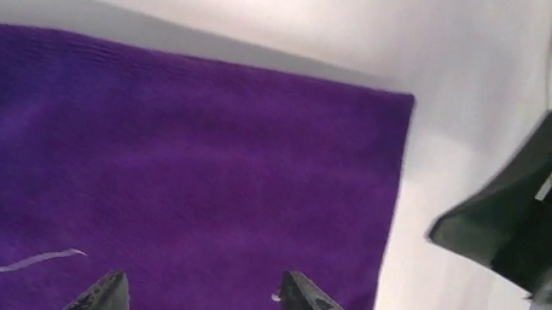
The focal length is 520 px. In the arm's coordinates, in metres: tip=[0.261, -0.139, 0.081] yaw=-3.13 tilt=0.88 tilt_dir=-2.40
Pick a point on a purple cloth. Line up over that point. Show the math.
Purple cloth: at (201, 169)
Spot straight below the gripper: (83, 221)
Error right in the picture ≈ 0.059 m
Error up in the picture ≈ 0.010 m
Picture right, in the arm's axes = (cos(yaw), sin(yaw)) = (cos(-3.13), sin(-3.13)) = (-1.000, -0.012)
Picture up, in the arm's axes = (-sin(yaw), cos(yaw)) = (0.012, -1.000)
Move = error right × picture right + error up × picture up = 0.059 × (-1.000, -0.012) + 0.010 × (0.012, -1.000) = (-0.059, -0.011) m
New position = tip + move = (0.261, -0.139) + (-0.059, -0.011) = (0.202, -0.150) m
Length of the move = √((-0.059)² + (-0.011)²) = 0.060 m
Lined up to begin with (within 0.02 m)? 0.060 ≥ 0.02, so no
